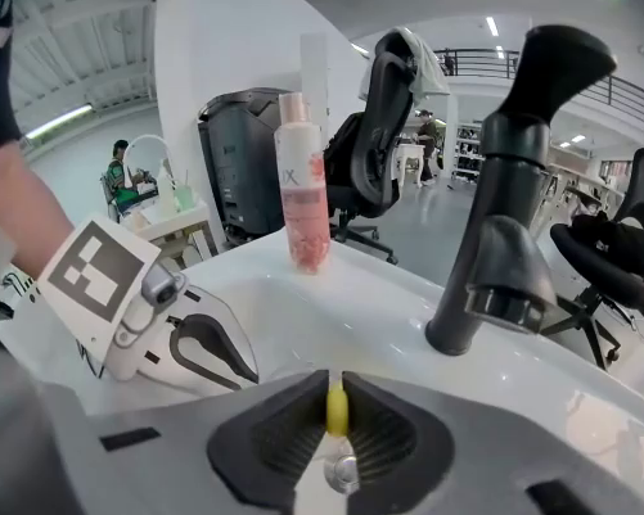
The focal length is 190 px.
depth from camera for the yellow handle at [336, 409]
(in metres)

Relative to the camera, the yellow handle at [336, 409] sits at a depth of 0.084 metres.

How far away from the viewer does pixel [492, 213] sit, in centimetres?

The range from the camera to pixel [492, 213] is 8.6 centimetres.

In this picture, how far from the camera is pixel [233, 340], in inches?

The z-distance from the camera to pixel [233, 340] is 6.7 inches.

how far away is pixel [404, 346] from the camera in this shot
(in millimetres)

The z-distance from the camera to pixel [404, 346] is 158 millimetres.

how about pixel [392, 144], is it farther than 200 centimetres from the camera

No.

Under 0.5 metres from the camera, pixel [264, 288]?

Yes.

